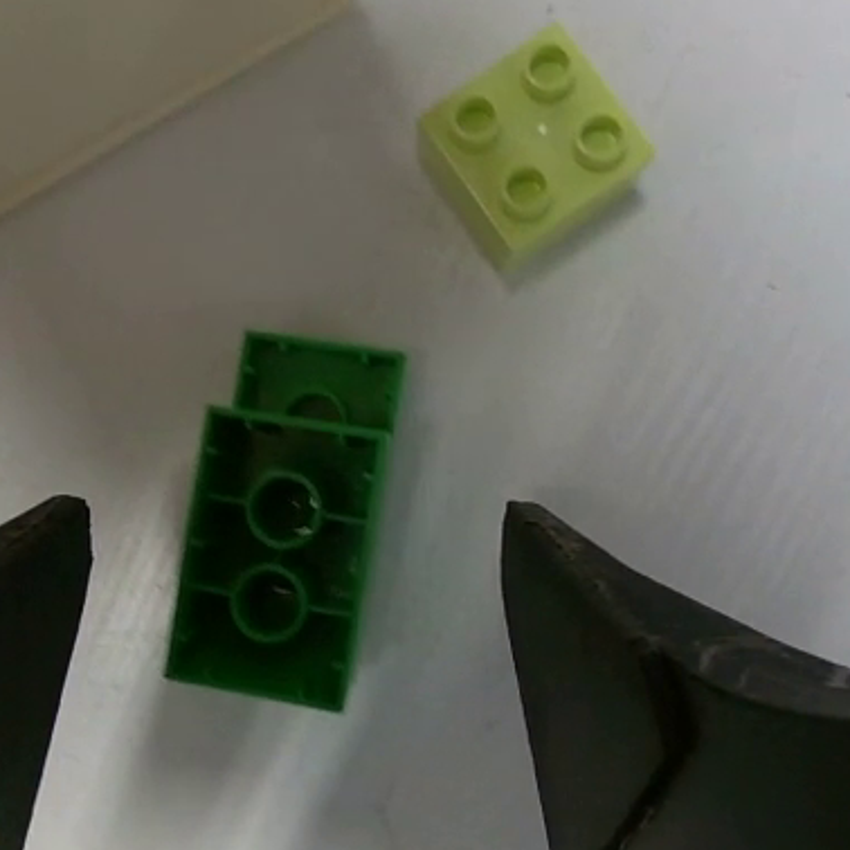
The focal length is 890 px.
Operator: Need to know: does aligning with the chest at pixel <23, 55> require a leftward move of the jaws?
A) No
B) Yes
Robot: B
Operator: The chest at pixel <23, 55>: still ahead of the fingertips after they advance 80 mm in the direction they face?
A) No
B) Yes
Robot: A
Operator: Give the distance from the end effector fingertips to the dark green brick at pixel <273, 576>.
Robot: 11 mm
